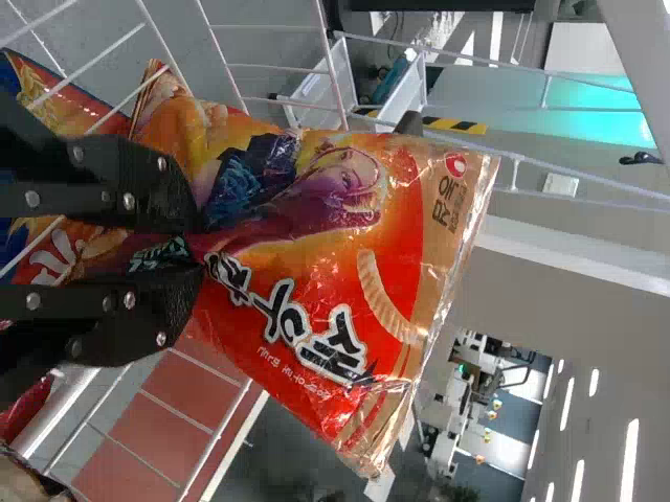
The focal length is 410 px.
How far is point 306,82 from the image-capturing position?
1.823m

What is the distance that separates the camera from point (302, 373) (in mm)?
127

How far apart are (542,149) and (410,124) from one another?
0.882m

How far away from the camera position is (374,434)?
0.133 meters

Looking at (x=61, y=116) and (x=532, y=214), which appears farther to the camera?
(x=532, y=214)

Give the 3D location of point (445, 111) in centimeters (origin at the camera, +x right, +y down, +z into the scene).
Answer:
(54.3, -70.8, 211.3)

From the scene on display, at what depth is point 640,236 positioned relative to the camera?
4.549 feet

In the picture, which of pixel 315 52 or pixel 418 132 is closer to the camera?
pixel 418 132

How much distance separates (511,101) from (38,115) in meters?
2.095

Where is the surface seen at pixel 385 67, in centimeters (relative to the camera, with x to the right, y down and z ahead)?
(28.9, -114.0, 257.7)

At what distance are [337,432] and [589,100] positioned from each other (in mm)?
2086

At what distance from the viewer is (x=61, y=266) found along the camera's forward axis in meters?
0.226

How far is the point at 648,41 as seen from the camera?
0.429 ft

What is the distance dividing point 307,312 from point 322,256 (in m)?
0.017

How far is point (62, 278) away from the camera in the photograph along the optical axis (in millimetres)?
228

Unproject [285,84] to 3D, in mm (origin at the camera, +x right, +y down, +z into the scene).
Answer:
(-240, -729, 1818)

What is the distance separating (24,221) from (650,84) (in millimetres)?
280

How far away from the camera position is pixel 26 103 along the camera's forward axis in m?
0.209

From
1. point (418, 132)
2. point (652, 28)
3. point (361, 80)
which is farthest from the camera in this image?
point (361, 80)

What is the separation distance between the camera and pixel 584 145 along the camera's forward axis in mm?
1680

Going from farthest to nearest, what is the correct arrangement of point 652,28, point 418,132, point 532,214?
point 532,214, point 418,132, point 652,28

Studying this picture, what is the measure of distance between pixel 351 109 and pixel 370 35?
0.493 metres

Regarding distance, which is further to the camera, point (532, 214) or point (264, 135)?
point (532, 214)
